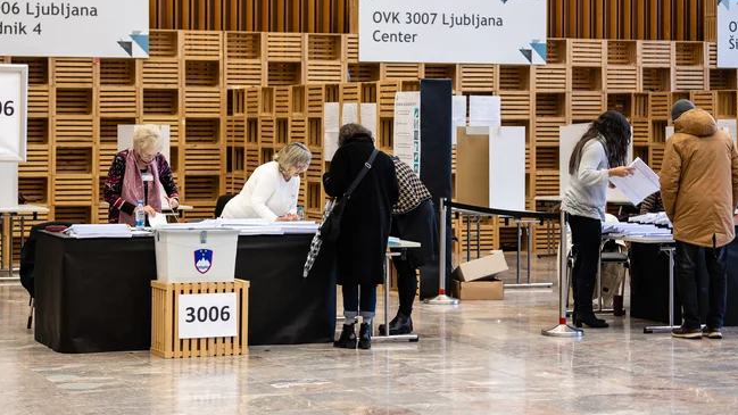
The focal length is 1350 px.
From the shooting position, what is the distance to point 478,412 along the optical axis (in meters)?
6.05

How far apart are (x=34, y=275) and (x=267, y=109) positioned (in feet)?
18.0

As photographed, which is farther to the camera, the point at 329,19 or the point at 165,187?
the point at 329,19

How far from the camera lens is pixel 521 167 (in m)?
11.9

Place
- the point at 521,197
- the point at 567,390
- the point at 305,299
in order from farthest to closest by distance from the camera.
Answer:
the point at 521,197
the point at 305,299
the point at 567,390

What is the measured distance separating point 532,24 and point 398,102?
13.9 ft

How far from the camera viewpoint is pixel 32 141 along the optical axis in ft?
44.7

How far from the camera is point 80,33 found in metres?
13.0

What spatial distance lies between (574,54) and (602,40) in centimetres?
37

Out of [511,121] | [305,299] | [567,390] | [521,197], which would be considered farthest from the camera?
[511,121]

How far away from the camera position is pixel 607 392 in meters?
6.58

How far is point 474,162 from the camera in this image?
39.4 feet

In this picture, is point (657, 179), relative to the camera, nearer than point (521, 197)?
Yes

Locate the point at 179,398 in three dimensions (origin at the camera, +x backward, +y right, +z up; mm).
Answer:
(-6299, -886, -892)

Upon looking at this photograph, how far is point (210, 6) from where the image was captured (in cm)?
1522

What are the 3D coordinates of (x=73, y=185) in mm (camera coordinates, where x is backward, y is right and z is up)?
(-13632, -2993, 219)

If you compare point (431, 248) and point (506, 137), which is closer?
point (431, 248)

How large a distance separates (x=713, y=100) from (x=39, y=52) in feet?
23.1

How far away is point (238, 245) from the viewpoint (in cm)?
795

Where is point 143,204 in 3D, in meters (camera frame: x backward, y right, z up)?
(-8.55, -1.43, 0.02)

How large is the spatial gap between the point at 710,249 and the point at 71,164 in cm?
752

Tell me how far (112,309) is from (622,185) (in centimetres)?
334

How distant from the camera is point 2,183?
39.1ft
